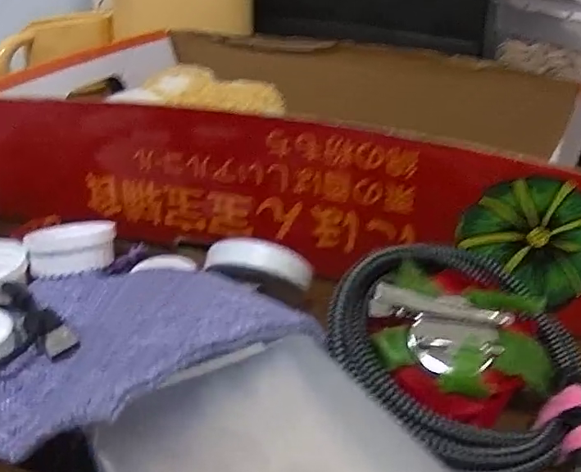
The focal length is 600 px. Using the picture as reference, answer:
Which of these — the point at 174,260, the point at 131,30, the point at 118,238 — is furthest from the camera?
the point at 131,30

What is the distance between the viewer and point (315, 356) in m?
0.141

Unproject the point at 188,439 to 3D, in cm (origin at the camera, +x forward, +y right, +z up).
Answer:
(11.9, -2.1, -4.1)

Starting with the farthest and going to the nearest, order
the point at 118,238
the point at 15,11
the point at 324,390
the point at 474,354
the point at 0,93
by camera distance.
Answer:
the point at 15,11, the point at 0,93, the point at 118,238, the point at 474,354, the point at 324,390

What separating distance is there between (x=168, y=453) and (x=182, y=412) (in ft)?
0.039

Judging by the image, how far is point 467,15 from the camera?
571mm

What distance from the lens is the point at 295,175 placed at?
241 mm

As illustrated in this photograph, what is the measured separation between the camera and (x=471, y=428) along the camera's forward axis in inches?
6.00

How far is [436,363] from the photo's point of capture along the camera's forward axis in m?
0.168

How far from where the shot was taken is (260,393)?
130 millimetres

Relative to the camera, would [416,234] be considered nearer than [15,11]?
Yes

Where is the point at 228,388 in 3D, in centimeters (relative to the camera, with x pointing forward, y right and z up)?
(13.2, -1.4, -3.3)

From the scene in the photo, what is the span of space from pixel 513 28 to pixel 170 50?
0.327 metres

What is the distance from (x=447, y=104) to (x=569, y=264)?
236 mm

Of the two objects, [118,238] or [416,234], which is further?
[118,238]

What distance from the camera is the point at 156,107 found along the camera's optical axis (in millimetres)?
247

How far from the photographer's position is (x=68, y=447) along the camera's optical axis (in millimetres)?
165

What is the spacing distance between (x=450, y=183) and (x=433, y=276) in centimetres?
4.3

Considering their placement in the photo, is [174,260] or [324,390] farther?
[174,260]

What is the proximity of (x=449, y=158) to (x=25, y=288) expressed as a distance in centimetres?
16.8

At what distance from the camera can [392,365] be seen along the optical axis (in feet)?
0.555

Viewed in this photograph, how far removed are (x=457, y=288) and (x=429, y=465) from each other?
89 millimetres

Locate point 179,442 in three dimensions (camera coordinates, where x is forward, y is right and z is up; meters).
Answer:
(0.118, -0.023, -0.042)
